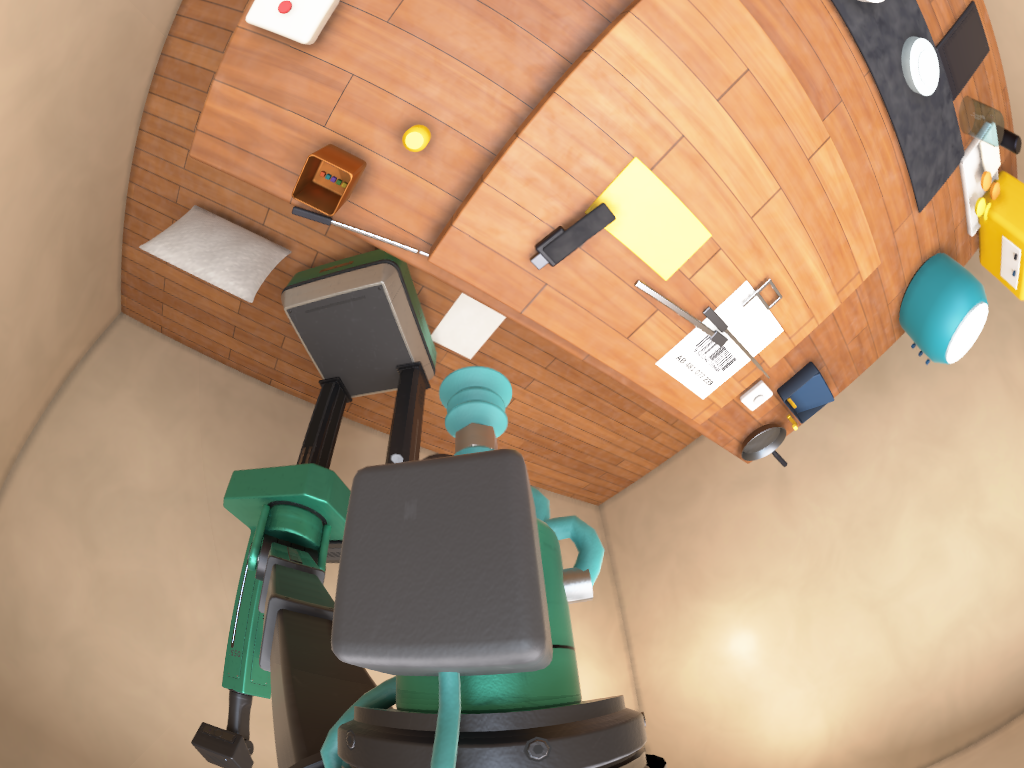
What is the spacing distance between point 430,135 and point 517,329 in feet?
3.933

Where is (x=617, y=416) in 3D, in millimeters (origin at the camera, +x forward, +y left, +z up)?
(2181, -593, -183)

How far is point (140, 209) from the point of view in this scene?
105.2 cm

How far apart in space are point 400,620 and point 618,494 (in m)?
2.966

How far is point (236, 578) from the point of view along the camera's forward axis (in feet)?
3.792

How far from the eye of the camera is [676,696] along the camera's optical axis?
5.470ft

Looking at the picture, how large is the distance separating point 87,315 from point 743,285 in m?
2.421

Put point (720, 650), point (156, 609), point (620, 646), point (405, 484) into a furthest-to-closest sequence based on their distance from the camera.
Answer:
1. point (620, 646)
2. point (720, 650)
3. point (156, 609)
4. point (405, 484)

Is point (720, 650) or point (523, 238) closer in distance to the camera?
point (523, 238)

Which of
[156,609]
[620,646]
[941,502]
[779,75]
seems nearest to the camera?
[779,75]

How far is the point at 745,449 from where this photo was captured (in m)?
1.250

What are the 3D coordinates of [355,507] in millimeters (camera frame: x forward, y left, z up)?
(61, 26, -21)

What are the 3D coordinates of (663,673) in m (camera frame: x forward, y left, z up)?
(1.819, -0.904, -1.728)

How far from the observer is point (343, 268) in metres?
1.275

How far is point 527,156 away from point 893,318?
1.281 meters

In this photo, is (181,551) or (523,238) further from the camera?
(181,551)

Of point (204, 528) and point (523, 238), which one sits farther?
point (204, 528)

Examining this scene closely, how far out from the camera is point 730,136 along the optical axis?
509 mm

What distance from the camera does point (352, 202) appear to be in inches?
23.85

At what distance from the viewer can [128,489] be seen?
3.351ft

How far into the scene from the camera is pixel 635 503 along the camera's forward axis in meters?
2.627

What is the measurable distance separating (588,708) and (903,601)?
2175mm

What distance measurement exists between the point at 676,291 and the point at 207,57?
166.8 centimetres
